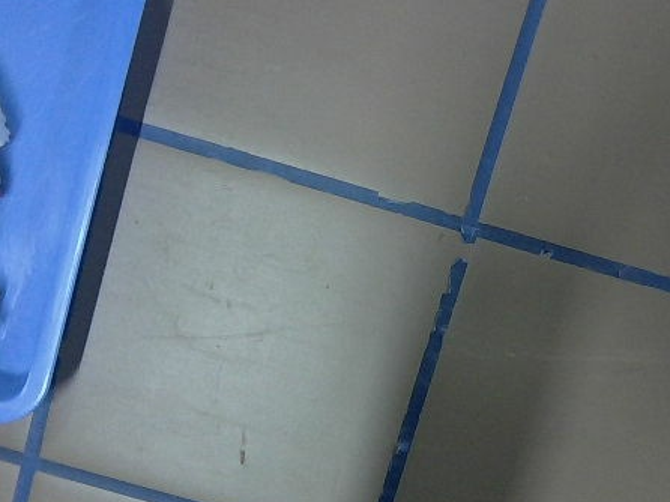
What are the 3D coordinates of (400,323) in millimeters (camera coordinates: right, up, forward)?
(43, -48, 456)

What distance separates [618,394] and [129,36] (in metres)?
0.386

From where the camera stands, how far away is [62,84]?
0.454m

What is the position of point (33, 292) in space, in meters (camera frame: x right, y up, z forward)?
(-0.196, -0.027, 0.469)

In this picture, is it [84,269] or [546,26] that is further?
[84,269]

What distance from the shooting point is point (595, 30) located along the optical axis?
426 mm

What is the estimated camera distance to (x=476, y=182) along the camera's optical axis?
1.450ft

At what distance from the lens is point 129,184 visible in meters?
0.460

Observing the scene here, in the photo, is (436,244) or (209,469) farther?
(209,469)

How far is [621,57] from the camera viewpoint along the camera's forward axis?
42.6 cm

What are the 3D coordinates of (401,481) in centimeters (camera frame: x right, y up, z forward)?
(4.6, -15.8, 46.8)

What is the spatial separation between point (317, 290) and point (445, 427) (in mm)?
126

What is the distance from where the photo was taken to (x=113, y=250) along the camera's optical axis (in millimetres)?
466

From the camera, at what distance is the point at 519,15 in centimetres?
42.9

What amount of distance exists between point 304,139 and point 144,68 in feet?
0.355

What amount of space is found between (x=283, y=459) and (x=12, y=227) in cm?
23.2

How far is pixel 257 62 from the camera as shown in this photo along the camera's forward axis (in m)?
0.445

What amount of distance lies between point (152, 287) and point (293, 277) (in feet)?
0.306

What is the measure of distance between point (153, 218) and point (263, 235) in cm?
7.1

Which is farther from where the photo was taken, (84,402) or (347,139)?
(84,402)

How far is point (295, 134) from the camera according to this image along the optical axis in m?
0.448
